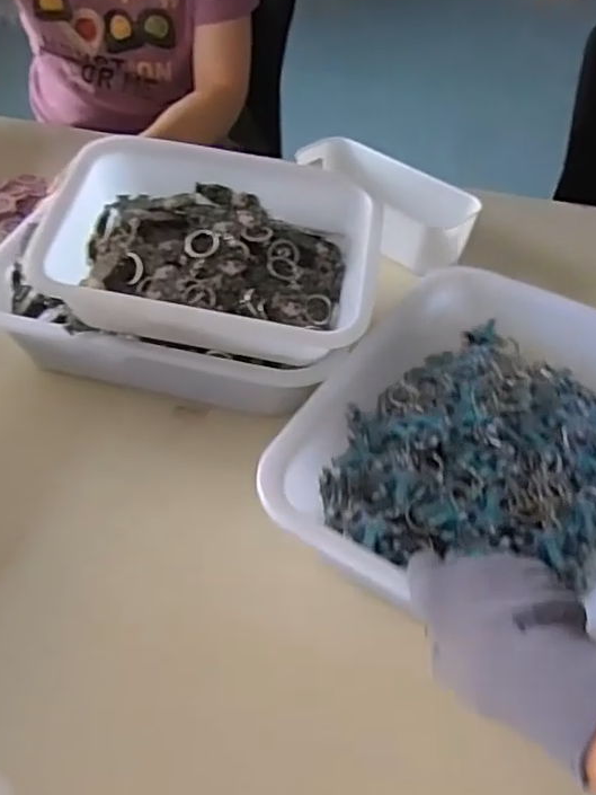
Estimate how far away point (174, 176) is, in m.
0.51
